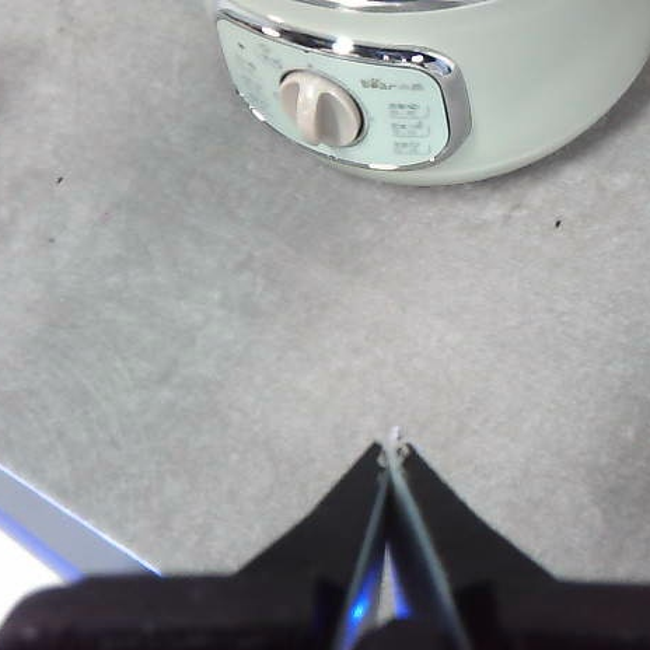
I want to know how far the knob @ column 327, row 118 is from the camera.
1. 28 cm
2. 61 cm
1. 28 cm
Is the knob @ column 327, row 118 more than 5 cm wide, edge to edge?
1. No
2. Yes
1. No
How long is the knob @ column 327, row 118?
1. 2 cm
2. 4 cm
2. 4 cm
